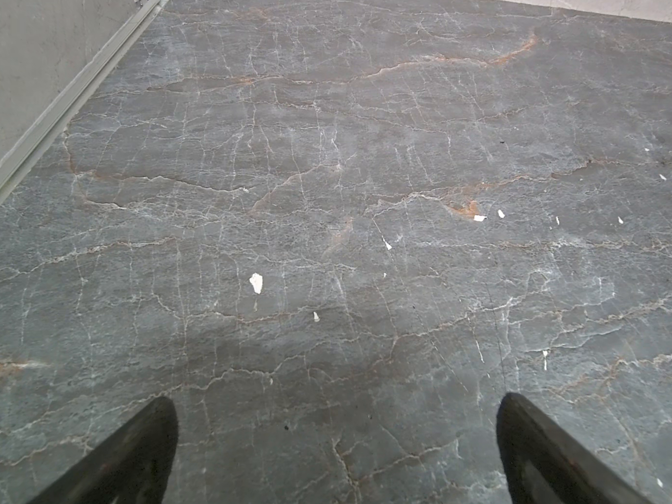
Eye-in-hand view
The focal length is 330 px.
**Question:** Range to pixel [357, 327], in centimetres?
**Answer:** 15.7cm

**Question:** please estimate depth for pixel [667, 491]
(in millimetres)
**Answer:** 132mm

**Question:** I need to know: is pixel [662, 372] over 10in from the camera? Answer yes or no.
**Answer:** no

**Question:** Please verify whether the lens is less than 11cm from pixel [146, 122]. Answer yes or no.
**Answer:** no

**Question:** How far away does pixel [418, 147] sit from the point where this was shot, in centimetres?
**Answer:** 21.4cm

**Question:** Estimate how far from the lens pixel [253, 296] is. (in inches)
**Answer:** 6.4in

